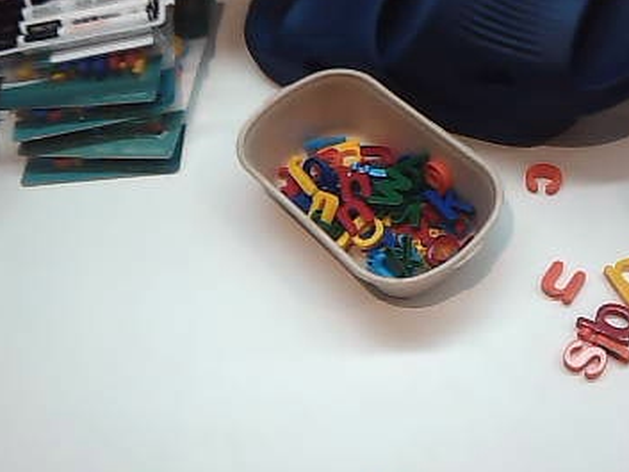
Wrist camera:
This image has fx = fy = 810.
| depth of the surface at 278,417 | 49.8 cm |
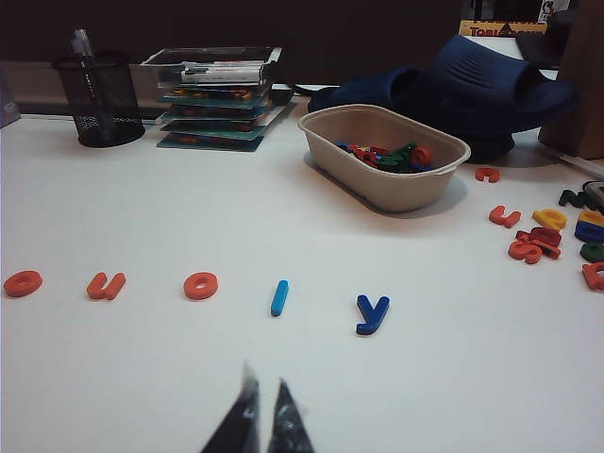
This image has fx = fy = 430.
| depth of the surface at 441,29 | 61.6 cm |
